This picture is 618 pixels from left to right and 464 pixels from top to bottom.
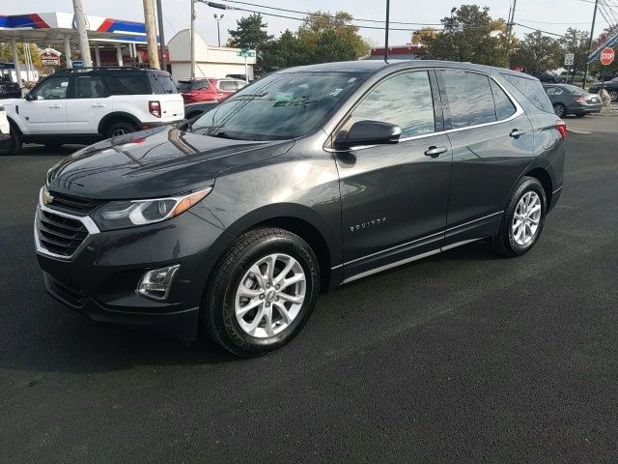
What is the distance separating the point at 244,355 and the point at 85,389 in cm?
89

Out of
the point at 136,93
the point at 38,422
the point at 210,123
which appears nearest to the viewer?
the point at 38,422

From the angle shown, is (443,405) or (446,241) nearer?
(443,405)

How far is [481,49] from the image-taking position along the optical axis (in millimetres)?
46656

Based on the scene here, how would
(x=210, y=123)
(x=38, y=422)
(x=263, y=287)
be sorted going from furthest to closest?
(x=210, y=123) → (x=263, y=287) → (x=38, y=422)

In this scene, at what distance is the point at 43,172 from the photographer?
30.4 feet

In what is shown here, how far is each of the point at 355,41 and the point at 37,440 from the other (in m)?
74.7

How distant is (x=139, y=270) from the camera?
2695mm

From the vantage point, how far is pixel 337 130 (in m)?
3.34

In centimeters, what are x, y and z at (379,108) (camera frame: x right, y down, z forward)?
(50, -86, 362)

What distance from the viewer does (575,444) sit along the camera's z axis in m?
2.43

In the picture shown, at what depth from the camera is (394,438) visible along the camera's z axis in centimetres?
247

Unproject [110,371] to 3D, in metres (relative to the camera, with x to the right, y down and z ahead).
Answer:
(-1.15, 0.81, 3.00)

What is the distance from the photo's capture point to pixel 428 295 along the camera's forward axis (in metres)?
4.07

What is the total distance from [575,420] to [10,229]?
222 inches

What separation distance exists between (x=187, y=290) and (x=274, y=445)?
35.7 inches

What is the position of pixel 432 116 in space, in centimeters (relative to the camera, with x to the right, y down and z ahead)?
(93, -87, 391)

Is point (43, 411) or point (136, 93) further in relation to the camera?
point (136, 93)

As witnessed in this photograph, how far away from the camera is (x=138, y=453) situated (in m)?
2.37

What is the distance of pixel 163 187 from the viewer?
2.75 meters

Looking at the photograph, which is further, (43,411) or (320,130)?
(320,130)

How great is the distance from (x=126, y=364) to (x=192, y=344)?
414 millimetres

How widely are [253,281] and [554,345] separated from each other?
1.97 meters
